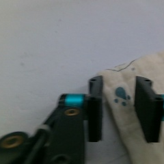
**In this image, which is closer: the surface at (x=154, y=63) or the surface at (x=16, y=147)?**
surface at (x=16, y=147)

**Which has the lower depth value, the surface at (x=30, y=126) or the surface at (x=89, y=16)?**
surface at (x=30, y=126)

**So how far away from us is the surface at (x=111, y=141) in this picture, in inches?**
3.7

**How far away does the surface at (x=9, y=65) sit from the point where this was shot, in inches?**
5.3

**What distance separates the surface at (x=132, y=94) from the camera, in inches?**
3.8

